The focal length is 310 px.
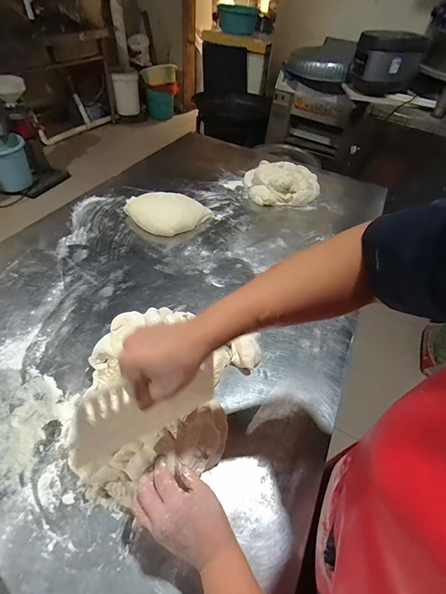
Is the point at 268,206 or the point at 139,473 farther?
the point at 268,206

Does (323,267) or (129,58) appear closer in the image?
(323,267)

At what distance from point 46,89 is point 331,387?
7.217 feet

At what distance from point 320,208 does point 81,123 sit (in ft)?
6.294

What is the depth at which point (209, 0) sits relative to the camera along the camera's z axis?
67.63 inches

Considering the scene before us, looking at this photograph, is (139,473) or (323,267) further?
(139,473)

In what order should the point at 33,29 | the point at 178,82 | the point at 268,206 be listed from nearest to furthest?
the point at 268,206, the point at 33,29, the point at 178,82

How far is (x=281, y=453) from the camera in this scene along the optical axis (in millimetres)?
445

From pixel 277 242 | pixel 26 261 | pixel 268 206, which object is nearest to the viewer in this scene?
pixel 26 261

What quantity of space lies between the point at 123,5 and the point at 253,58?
0.768 meters

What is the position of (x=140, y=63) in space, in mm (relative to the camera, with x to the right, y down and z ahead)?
(-521, -1472, 1949)

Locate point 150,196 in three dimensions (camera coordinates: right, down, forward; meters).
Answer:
(-0.179, -0.248, 0.763)

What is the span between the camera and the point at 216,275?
2.239 ft

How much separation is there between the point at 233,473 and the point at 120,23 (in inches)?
88.00

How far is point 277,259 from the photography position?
73.4 centimetres

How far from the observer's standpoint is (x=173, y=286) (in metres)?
0.647

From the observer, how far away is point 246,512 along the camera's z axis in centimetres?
39.4

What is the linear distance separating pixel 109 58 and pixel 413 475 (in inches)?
91.01

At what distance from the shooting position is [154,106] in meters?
2.193

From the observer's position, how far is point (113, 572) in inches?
13.56

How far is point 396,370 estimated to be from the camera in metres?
0.631

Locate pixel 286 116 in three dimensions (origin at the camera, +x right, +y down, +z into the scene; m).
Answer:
(0.332, -0.942, 1.613)

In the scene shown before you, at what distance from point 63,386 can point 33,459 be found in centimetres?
10.3
